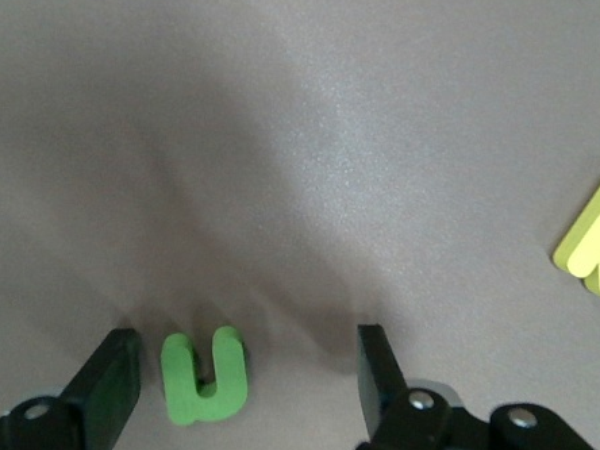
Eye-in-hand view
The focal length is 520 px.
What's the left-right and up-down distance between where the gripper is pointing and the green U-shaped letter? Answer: 1.4 cm to the left, then 0.6 cm down
